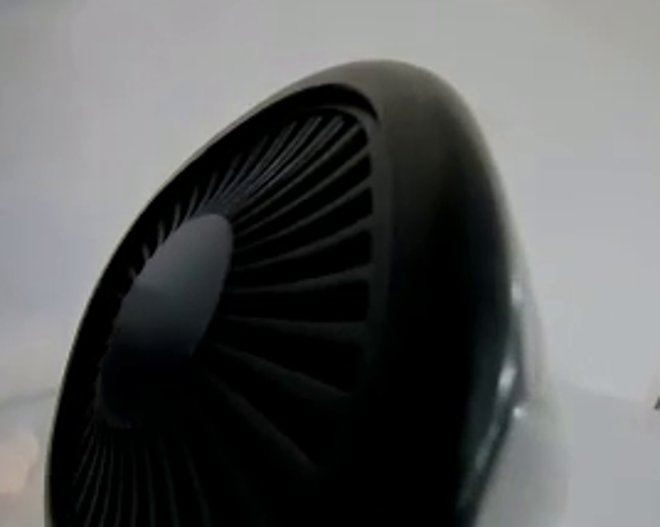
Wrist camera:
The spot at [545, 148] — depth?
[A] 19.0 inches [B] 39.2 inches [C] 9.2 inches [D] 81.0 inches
A
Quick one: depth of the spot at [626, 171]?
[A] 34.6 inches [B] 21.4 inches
B
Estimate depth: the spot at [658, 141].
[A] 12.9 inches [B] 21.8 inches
B
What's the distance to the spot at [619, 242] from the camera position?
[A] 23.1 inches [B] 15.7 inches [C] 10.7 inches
A
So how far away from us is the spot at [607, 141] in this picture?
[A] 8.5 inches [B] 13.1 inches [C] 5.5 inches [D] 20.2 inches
D
